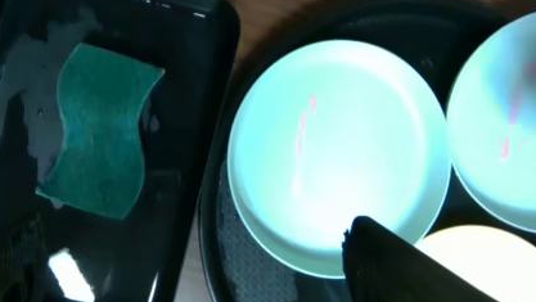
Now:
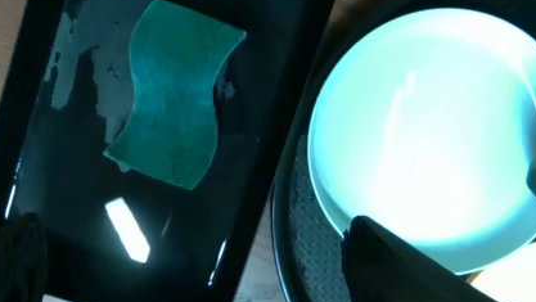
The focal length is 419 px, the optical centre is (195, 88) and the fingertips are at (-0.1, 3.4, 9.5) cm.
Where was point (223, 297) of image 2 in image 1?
out of view
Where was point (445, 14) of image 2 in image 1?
[335, 45]
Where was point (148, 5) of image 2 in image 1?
[73, 49]
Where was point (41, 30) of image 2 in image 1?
out of view
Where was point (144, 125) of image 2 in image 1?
[74, 161]
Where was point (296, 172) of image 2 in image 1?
[220, 196]
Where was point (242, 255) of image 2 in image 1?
[174, 278]
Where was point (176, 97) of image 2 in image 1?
[103, 133]
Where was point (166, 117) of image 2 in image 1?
[94, 152]
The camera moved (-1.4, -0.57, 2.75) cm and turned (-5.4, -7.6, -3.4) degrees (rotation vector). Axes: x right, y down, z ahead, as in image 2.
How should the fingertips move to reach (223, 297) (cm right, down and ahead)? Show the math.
In image 1: out of view, so can't triangulate
Estimated depth ≈ 30.8 cm
Right of the camera = (x - centre x) × depth / focal length = (223 - 195) × 30.8 / 419 = 2.1 cm
Down from the camera = (y - centre y) × depth / focal length = (297 - 88) × 30.8 / 419 = 15.4 cm
From the fingertips = (right, down, depth) - fingertips = (2.1, 15.4, 30.8) - (-0.1, 3.4, 9.5) = (2.2, 12.0, 21.3) cm
If I closed now, would that point be between the fingertips? no
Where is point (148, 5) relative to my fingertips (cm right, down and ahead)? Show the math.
In image 1: (73, 49)
Lens distortion: small, but the parallax is too slight for a reliable depth
Estimated depth ≈ 27.6 cm
Right of the camera = (x - centre x) × depth / focal length = (148 - 195) × 27.6 / 419 = -3.1 cm
Down from the camera = (y - centre y) × depth / focal length = (5 - 88) × 27.6 / 419 = -5.5 cm
From the fingertips = (right, down, depth) - fingertips = (-3.1, -5.5, 27.6) - (-0.1, 3.4, 9.5) = (-3.0, -8.9, 18.1) cm
If I closed now, would that point be between the fingertips? no
